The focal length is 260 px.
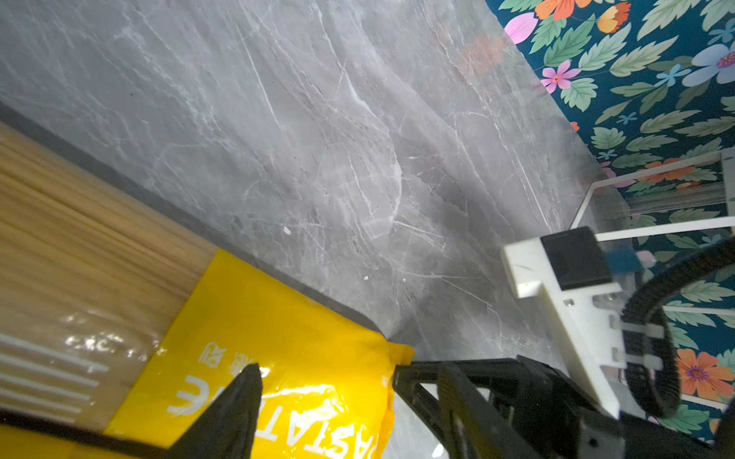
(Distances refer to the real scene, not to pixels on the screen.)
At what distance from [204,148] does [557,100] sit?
0.634 m

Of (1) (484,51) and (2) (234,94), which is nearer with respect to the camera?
(2) (234,94)

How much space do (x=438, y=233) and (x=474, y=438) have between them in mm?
189

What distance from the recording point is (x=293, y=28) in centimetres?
19.1

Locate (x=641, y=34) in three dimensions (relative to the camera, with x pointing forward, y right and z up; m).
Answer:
(0.385, 0.433, 0.277)

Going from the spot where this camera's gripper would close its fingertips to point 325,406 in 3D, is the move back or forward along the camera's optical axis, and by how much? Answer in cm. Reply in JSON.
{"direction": "forward", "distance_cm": 4.7}

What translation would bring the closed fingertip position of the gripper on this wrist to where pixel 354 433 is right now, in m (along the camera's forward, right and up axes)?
(0.055, 0.002, -0.059)

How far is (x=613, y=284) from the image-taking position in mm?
134

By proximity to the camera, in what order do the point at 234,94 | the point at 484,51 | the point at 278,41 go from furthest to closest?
the point at 484,51 → the point at 278,41 → the point at 234,94

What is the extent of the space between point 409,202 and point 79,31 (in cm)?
22.5

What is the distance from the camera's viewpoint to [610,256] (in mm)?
138

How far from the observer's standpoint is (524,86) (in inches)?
15.84

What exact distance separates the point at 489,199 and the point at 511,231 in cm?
5.5

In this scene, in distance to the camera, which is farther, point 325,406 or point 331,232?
point 331,232

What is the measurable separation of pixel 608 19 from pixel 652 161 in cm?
37.0

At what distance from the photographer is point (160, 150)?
0.138 metres

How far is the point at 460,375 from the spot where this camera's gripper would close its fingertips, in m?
0.039

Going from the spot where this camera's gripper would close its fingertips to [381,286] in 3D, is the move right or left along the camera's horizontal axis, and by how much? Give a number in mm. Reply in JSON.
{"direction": "right", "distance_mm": 23}

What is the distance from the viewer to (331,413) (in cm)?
14.3

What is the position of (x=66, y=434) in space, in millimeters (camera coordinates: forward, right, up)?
(95, -107, -71)

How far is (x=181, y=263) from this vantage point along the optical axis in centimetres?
11.8

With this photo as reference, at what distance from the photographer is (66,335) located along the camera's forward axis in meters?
0.096

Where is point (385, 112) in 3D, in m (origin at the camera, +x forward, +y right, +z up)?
(0.231, 0.029, 0.101)

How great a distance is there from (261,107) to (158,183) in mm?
76

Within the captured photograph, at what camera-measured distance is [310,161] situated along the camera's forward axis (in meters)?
0.185

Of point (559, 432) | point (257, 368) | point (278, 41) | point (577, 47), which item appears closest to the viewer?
point (257, 368)
